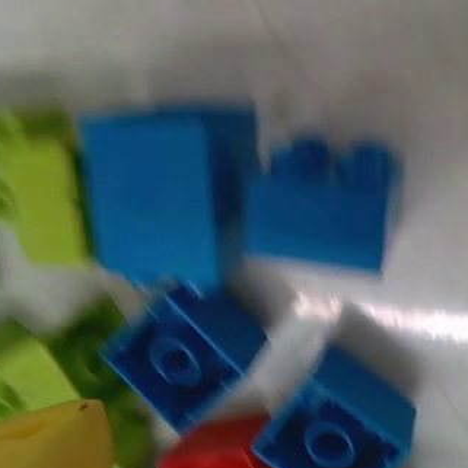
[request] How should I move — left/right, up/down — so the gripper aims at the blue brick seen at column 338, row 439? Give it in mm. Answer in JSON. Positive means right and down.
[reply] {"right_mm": 6, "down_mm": 53}
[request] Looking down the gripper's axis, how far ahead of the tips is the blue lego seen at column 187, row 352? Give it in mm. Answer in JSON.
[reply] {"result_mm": 54}
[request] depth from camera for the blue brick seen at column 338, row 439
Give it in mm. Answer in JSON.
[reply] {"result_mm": 157}
